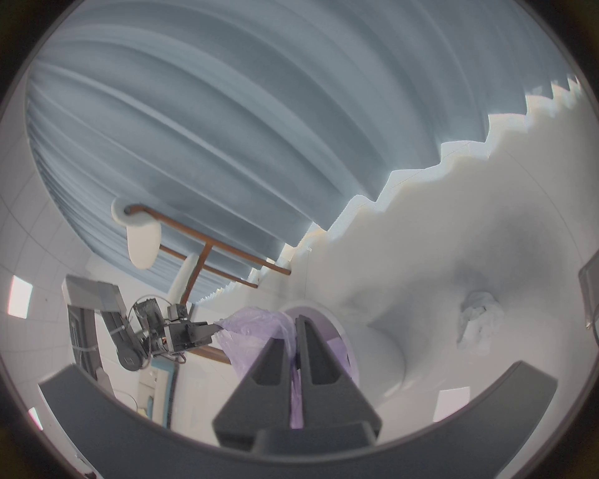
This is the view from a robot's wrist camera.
For the spot at pixel column 442, row 218 and the spot at pixel column 300, row 221, whose distance to the camera is larger?
Options: the spot at pixel column 442, row 218 | the spot at pixel column 300, row 221
the spot at pixel column 300, row 221
The spot at pixel column 401, row 219: more than 28cm from the lens or not?
Options: No | Yes
Yes
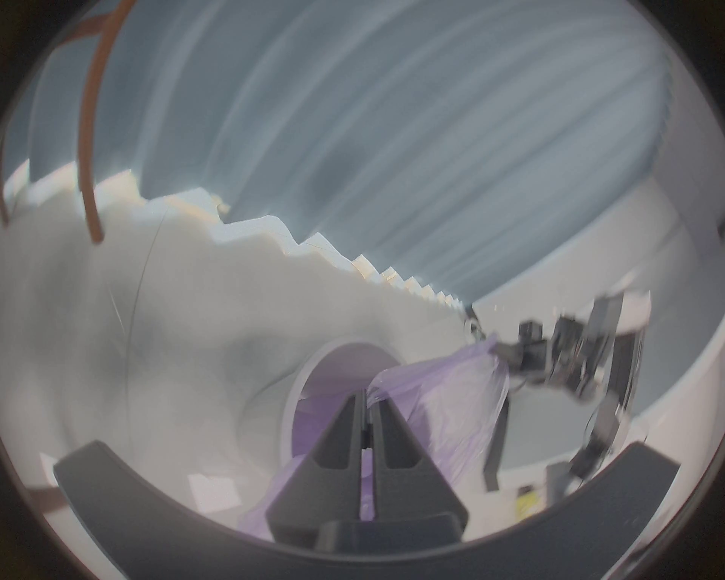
For the spot at pixel column 492, row 292 and the spot at pixel column 505, row 411, whose distance to the camera is larger?
Options: the spot at pixel column 492, row 292 | the spot at pixel column 505, row 411
the spot at pixel column 492, row 292
The spot at pixel column 289, row 330: more than 21cm from the lens or not?
Options: Yes | No
Yes
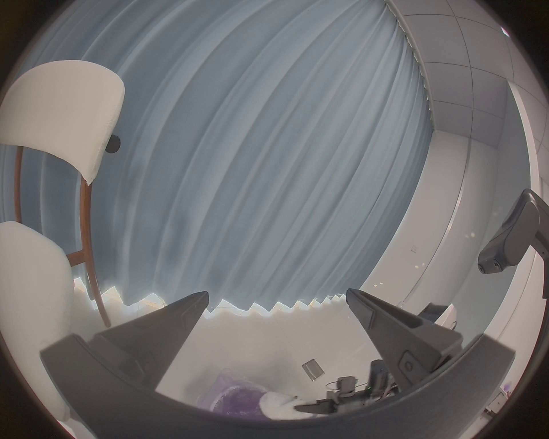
For the spot at pixel column 297, row 256 and the spot at pixel column 402, row 236, whose distance to the camera is larger?
Options: the spot at pixel column 402, row 236 | the spot at pixel column 297, row 256
the spot at pixel column 402, row 236
The spot at pixel column 344, row 174: more than 130cm from the lens or not?
Options: Yes | No
No
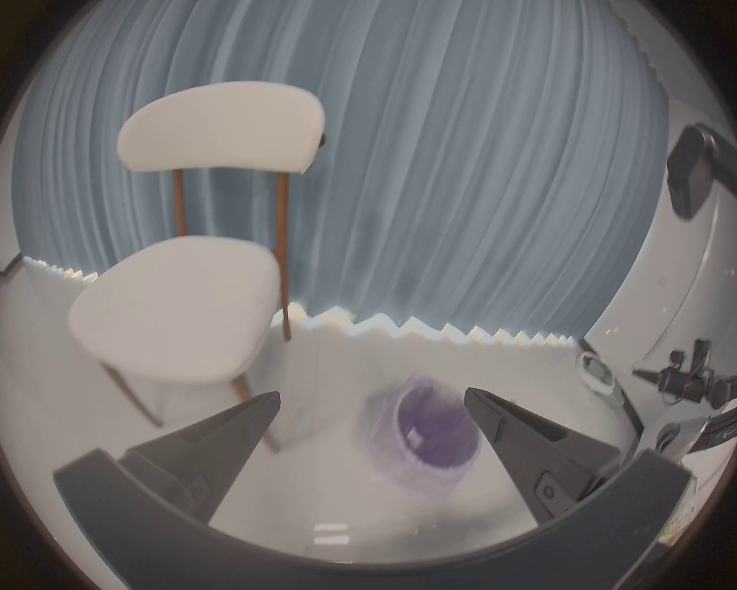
For the spot at pixel column 516, row 328 and the spot at pixel column 292, row 389, whose distance to the camera is larger?
Options: the spot at pixel column 292, row 389 | the spot at pixel column 516, row 328
the spot at pixel column 516, row 328
The spot at pixel column 361, row 297: more than 200cm from the lens or not?
Options: Yes | No
No
